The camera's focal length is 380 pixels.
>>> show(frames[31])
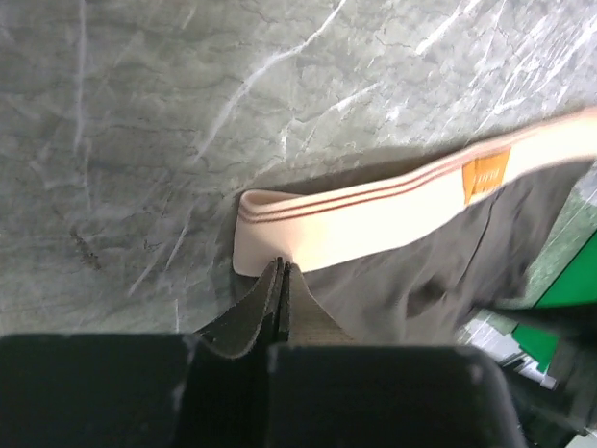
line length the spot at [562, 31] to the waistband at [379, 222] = 15.6 centimeters
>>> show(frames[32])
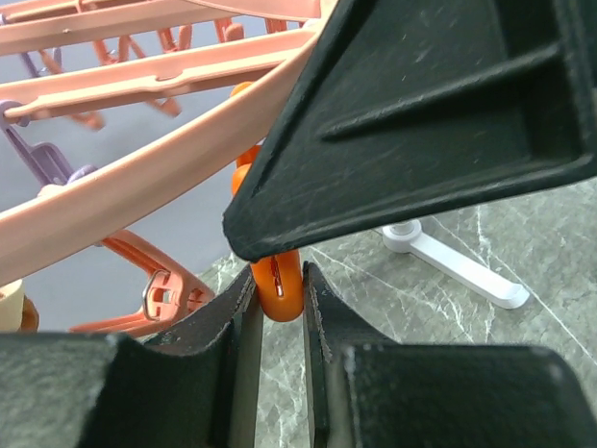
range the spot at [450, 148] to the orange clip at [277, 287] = 6.5 centimeters
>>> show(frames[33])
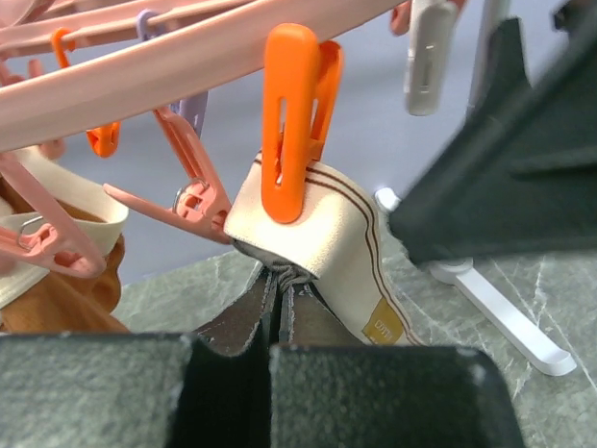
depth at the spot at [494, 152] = 10.1 centimeters
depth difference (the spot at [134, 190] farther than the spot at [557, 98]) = 42.3 centimeters
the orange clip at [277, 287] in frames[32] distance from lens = 11.7 centimeters
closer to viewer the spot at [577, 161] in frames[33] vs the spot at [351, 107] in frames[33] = The spot at [577, 161] in frames[33]
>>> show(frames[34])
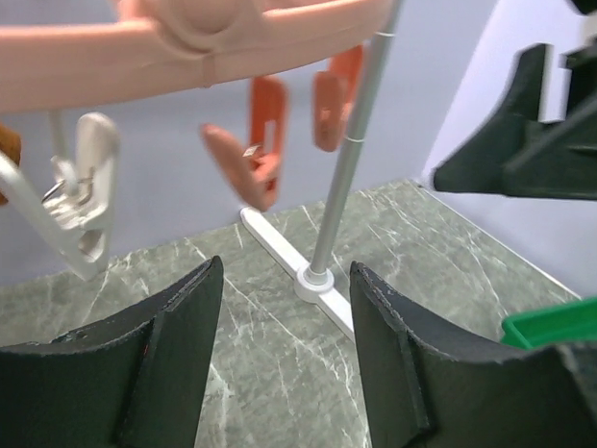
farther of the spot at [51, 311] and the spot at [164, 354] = The spot at [51, 311]
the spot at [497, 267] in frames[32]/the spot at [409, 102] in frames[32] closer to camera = The spot at [409, 102] in frames[32]
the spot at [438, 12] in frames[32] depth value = 7.8 centimeters
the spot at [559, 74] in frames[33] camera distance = 9.5 centimeters
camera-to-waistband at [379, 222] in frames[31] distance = 18.1 centimeters
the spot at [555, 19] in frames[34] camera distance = 66.7 centimeters
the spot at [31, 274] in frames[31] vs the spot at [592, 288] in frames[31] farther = The spot at [592, 288] in frames[31]
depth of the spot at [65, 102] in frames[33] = 10.2 centimeters
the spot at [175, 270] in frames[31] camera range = 14.6 centimeters
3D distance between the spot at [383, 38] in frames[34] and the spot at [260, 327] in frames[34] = 36.7 centimeters
